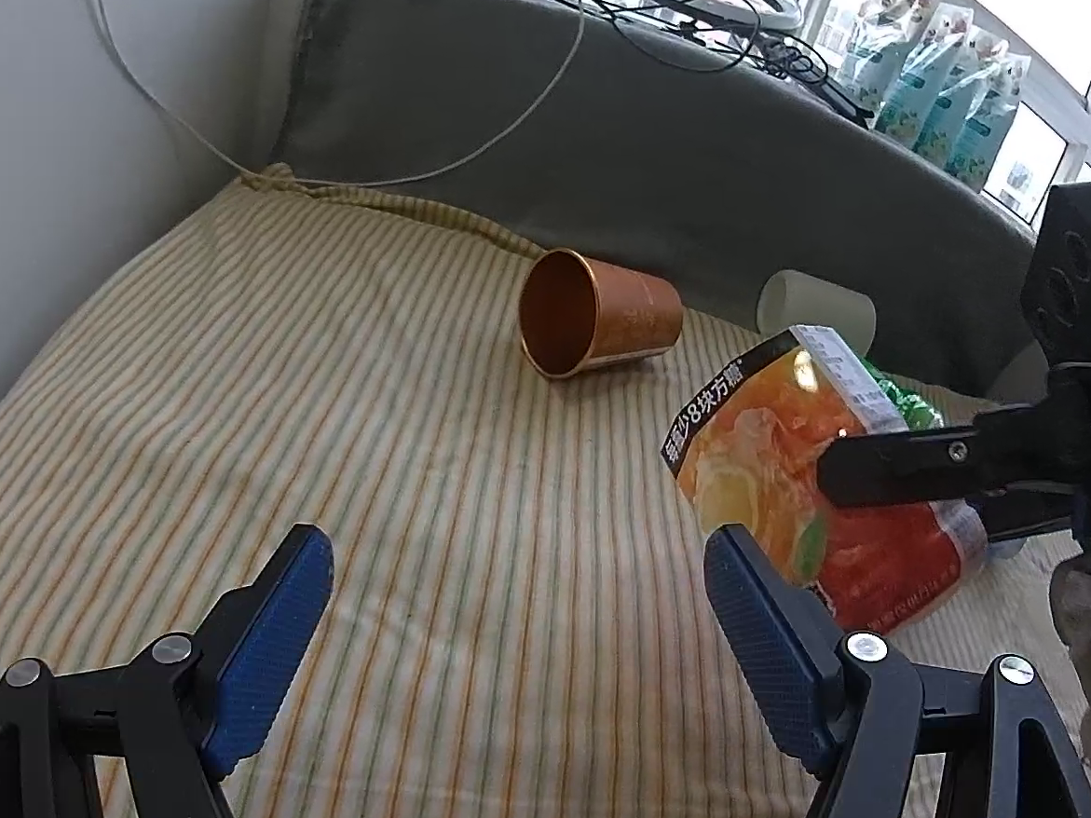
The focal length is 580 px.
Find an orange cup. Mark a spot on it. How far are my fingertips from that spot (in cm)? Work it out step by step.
Where the fingertips would meet: at (519, 528), depth: about 13.1 cm
Orange cup: at (620, 311), depth: about 30.5 cm
Forward = object depth - fingertip depth = 30.5 - 13.1 = 17.4 cm
Right of the fingertips: about 5.5 cm
Down from the fingertips: about -7.1 cm
Distance = sqrt(forward^2 + right^2 + down^2) = sqrt(17.4^2 + 5.5^2 + (-7.1)^2) = 19.6 cm
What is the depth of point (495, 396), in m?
0.307
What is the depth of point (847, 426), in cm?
14.3
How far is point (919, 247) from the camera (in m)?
0.440
